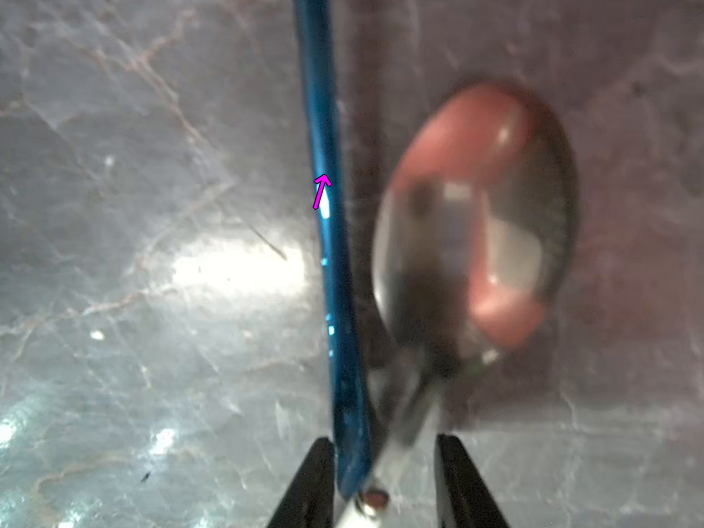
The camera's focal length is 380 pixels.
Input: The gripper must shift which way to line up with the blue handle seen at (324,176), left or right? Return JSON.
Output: {"estimate": "left"}
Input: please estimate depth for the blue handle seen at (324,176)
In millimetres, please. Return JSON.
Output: {"estimate_mm": 74}
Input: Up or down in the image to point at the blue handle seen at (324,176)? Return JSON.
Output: {"estimate": "up"}
